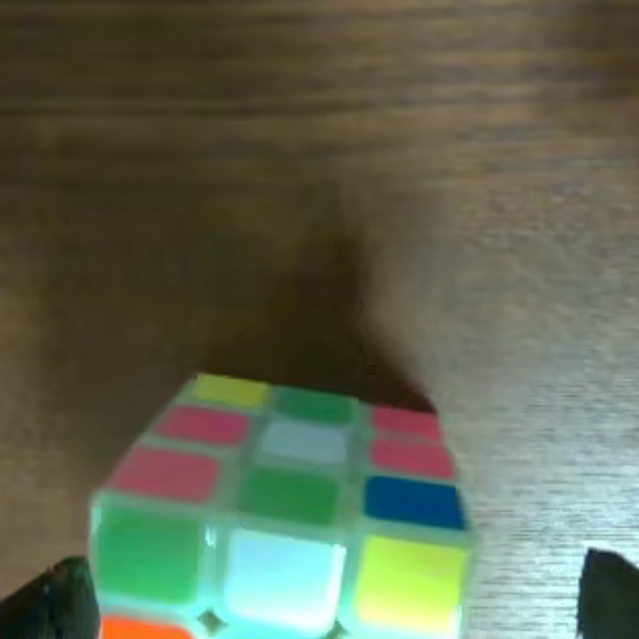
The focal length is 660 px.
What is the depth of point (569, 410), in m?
0.144
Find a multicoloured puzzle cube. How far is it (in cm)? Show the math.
Location: (279, 527)
Endpoints: (91, 546), (470, 546)
Size in pixels = 470 - 91 = 379 px
True size ≈ 5.7 cm
Depth = focal length × true size / size in pixels = 660 × 5.7 / 379 = 9.9 cm
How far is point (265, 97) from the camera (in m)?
0.129
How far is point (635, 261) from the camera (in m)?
0.135
